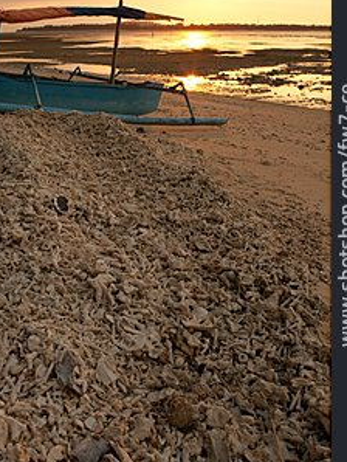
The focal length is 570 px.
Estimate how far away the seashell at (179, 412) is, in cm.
361.9
